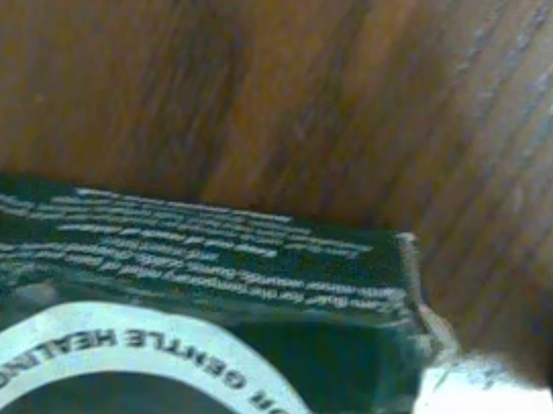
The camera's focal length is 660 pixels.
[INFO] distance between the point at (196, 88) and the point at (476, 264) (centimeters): 5
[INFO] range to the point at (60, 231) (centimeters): 8
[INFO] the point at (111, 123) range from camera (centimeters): 9
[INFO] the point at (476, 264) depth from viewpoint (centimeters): 10
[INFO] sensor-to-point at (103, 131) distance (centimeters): 9
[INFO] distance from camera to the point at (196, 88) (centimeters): 9
